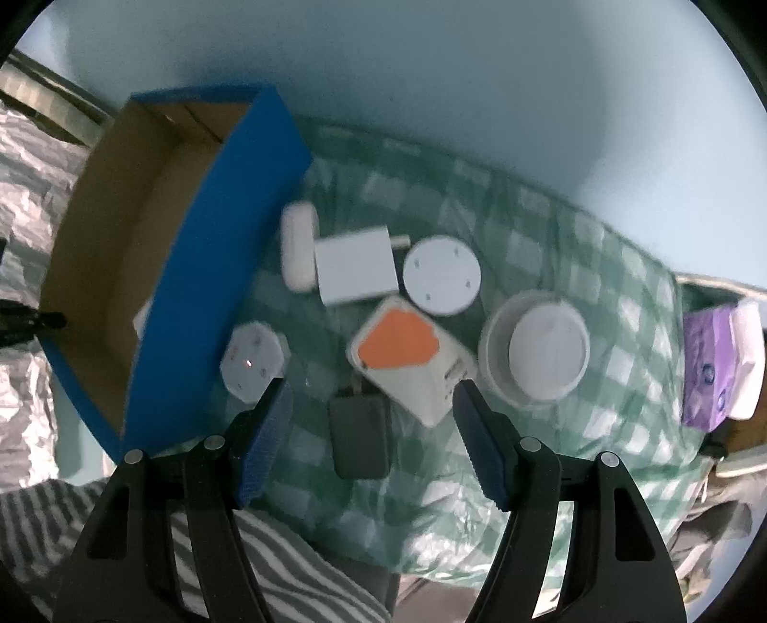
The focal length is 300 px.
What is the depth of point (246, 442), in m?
0.073
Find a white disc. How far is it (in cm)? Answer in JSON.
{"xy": [441, 276], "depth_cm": 21.0}
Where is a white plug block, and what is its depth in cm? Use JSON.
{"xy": [357, 271], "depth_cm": 21.6}
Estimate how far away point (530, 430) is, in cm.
21.3
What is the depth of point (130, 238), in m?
0.261
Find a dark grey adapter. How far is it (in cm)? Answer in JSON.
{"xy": [360, 439], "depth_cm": 19.7}
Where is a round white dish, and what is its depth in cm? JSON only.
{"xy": [537, 355], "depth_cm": 15.4}
